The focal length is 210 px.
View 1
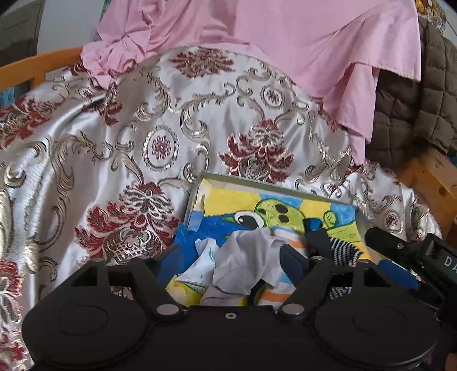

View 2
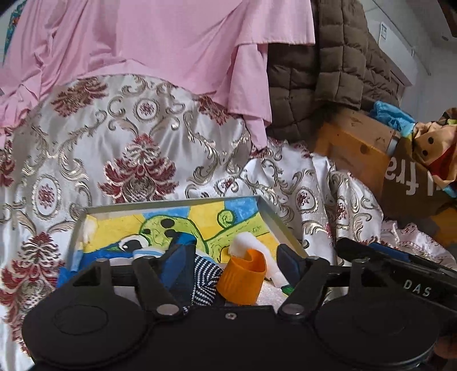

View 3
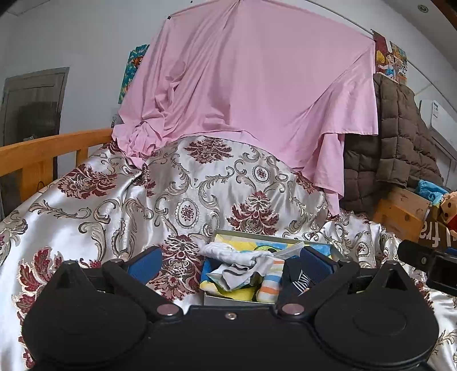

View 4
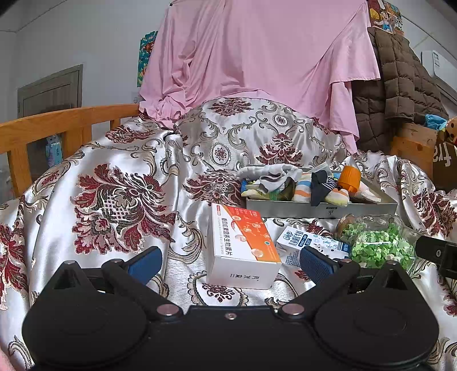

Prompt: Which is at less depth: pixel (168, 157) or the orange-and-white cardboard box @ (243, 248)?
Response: orange-and-white cardboard box @ (243, 248)

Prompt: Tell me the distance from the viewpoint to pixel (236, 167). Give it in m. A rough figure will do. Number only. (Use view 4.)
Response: 0.61

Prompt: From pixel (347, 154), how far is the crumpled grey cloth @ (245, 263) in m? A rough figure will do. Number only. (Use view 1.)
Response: 0.46

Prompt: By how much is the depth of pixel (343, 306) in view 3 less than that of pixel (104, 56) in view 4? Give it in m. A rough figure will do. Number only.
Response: 0.94

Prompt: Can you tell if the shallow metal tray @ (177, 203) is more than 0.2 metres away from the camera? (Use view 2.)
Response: Yes.

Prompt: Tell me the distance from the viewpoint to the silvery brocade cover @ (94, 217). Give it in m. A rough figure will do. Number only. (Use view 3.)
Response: 0.31

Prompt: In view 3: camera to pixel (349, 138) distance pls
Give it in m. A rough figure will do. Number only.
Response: 0.78

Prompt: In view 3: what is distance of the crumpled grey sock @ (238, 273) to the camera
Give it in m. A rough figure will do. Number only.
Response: 0.34

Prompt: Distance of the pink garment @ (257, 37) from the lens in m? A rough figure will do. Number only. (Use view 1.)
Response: 0.63

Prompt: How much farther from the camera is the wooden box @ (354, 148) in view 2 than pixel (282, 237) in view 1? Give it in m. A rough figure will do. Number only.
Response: 0.29

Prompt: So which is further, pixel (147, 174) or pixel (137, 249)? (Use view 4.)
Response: pixel (147, 174)

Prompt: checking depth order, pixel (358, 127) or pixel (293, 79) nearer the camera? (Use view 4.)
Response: pixel (358, 127)

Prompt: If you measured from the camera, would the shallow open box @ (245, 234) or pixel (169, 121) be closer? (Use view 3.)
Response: shallow open box @ (245, 234)

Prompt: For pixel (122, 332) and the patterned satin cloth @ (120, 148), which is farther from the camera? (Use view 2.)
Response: patterned satin cloth @ (120, 148)

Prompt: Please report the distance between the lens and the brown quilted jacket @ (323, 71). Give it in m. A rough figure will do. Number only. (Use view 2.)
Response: 0.49

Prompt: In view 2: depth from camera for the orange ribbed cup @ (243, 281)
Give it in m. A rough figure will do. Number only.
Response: 0.20

